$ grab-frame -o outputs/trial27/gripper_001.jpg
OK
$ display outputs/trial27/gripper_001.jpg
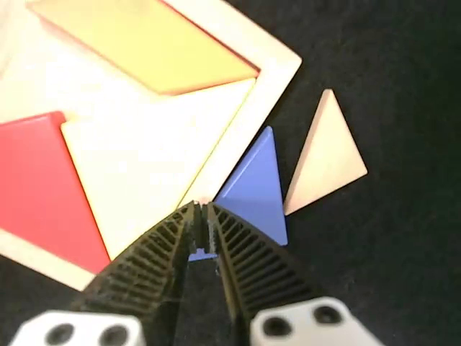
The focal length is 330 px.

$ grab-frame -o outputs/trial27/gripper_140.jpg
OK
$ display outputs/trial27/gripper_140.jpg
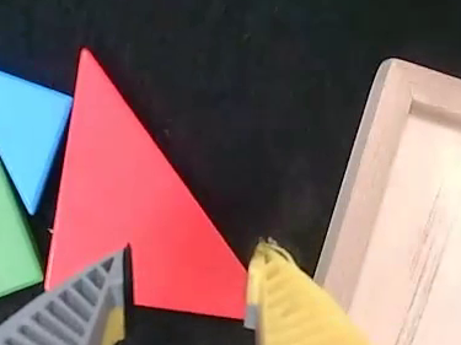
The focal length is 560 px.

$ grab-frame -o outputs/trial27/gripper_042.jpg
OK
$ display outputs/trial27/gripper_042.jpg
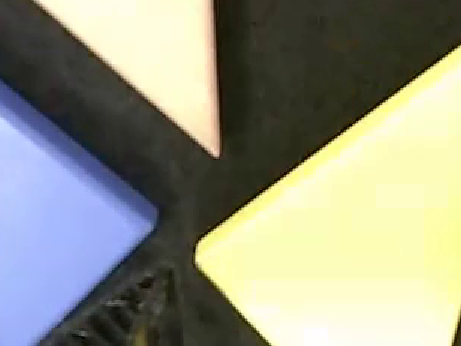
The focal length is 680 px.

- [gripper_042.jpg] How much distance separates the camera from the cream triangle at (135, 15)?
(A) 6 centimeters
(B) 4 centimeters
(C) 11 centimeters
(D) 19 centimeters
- (C) 11 centimeters
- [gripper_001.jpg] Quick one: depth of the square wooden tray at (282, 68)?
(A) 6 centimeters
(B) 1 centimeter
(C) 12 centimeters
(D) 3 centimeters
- (C) 12 centimeters
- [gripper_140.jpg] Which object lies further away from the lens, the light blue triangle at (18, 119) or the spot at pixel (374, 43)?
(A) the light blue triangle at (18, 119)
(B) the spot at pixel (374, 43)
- (B) the spot at pixel (374, 43)
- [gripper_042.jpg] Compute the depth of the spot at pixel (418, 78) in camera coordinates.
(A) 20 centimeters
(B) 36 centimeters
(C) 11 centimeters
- (C) 11 centimeters
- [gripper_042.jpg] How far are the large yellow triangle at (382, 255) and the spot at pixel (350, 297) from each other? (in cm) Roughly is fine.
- 1 centimeter
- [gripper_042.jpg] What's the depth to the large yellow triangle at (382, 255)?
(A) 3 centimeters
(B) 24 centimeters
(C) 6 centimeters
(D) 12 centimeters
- (D) 12 centimeters
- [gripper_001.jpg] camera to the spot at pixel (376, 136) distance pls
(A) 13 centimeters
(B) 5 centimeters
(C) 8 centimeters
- (A) 13 centimeters
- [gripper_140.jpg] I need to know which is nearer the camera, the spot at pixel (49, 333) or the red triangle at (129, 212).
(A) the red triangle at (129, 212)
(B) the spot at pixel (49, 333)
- (B) the spot at pixel (49, 333)
